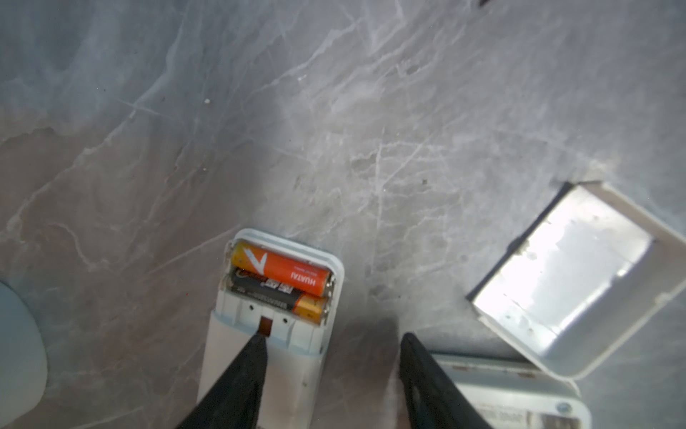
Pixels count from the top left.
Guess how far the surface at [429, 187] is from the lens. 9.4 centimeters
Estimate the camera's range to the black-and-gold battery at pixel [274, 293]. 10.0 centimeters
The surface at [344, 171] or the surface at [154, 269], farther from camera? The surface at [154, 269]
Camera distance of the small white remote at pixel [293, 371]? 9.5 centimeters
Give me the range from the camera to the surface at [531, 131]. 8.5 centimeters
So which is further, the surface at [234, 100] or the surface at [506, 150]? The surface at [234, 100]
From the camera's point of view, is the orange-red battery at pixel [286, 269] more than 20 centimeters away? Nope
